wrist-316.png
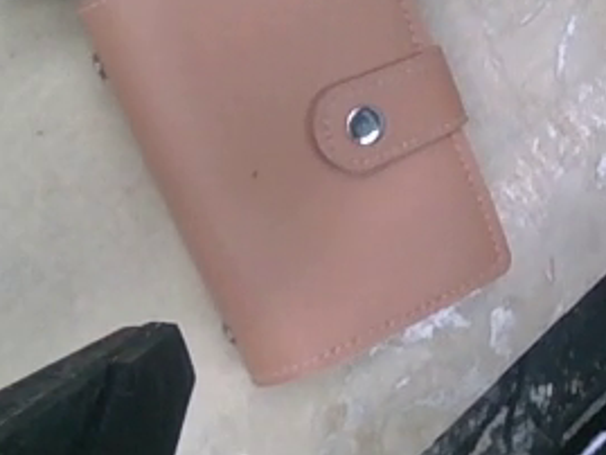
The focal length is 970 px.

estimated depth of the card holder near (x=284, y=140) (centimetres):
24.0
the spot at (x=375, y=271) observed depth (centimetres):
24.7
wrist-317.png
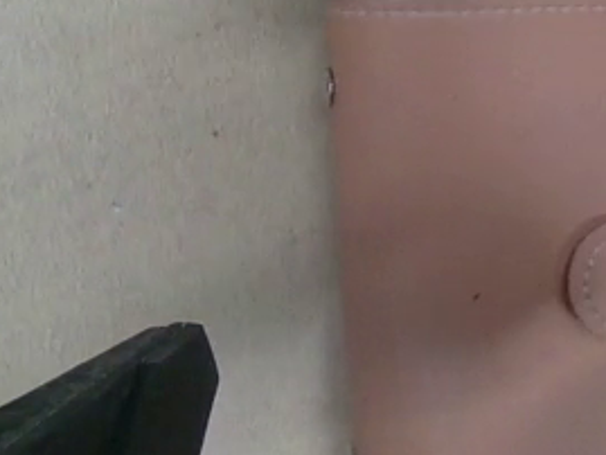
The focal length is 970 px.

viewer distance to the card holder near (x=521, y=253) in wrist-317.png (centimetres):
17.0
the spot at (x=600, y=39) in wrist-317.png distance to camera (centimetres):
16.1
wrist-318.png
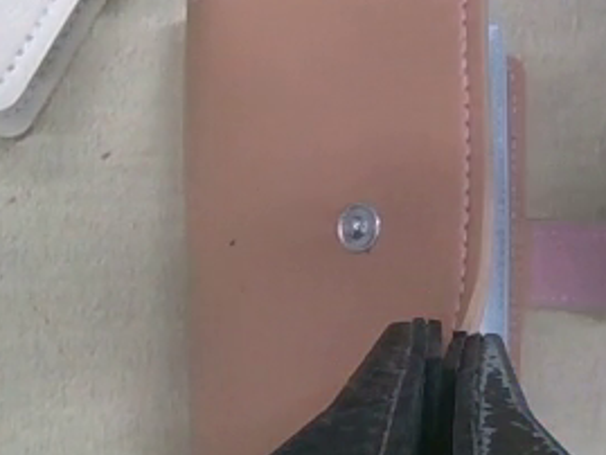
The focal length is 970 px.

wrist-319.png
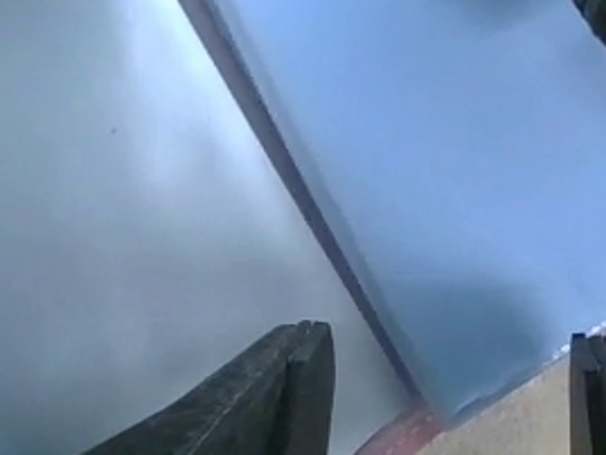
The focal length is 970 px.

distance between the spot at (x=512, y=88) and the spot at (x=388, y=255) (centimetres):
3.3
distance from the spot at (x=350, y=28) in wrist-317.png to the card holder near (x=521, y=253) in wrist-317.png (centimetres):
4.9
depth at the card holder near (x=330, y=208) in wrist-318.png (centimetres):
17.7
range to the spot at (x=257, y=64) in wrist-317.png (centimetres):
18.2
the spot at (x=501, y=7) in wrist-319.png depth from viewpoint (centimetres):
15.0
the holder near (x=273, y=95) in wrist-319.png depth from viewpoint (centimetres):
14.7
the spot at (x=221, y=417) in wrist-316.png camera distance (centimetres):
27.4
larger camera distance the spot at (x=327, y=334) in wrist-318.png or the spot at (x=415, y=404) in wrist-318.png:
spot at (x=327, y=334) in wrist-318.png
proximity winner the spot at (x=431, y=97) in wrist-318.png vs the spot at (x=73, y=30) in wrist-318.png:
spot at (x=431, y=97) in wrist-318.png
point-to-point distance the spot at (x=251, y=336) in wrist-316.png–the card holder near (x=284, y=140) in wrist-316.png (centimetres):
5.0
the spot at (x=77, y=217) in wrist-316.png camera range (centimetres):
26.1
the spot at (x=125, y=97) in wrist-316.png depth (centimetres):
24.0
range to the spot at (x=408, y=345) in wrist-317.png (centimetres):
17.5
